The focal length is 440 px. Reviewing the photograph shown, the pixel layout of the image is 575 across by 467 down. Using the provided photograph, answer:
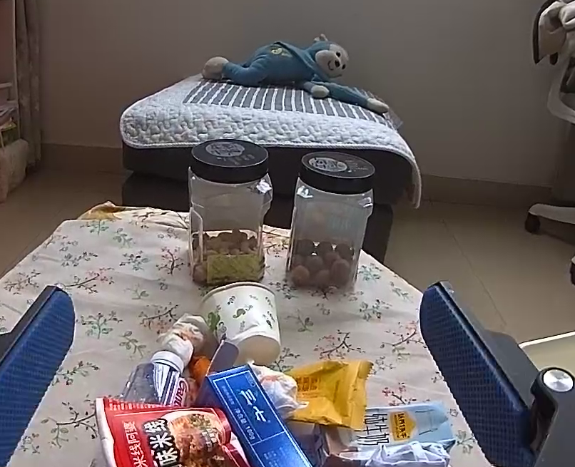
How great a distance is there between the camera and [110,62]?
126.4cm

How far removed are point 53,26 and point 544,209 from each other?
1771mm

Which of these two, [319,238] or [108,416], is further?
[319,238]

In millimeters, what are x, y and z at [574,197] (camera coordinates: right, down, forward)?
(1100, -93, 1421)

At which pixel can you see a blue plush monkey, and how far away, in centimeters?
[292, 69], 103.6 centimeters

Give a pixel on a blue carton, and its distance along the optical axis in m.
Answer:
[256,426], 0.295 m

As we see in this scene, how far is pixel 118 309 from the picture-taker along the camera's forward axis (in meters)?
0.48

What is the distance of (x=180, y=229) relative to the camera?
25.01 inches

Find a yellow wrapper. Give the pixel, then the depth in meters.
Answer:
(331, 386), 0.372 meters

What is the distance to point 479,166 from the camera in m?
1.46

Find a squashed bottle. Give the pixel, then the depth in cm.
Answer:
[156, 376], 34.9 cm

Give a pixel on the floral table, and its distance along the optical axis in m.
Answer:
(128,269), 0.550 m

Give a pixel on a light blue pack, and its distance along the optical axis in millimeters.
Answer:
(406, 426), 353 millimeters

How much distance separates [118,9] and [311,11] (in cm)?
61.3

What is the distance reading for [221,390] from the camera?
30.8 cm

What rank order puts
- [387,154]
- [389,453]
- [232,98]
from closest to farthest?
[389,453], [387,154], [232,98]

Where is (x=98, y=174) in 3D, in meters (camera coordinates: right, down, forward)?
(-0.643, -0.191, 1.398)

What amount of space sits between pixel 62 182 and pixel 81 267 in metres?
0.94

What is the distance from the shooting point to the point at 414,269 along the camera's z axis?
1.11m

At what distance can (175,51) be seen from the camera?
1.26 metres

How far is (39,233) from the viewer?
3.432 feet

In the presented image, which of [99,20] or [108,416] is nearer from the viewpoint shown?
[108,416]

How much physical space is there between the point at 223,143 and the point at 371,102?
1.670 ft
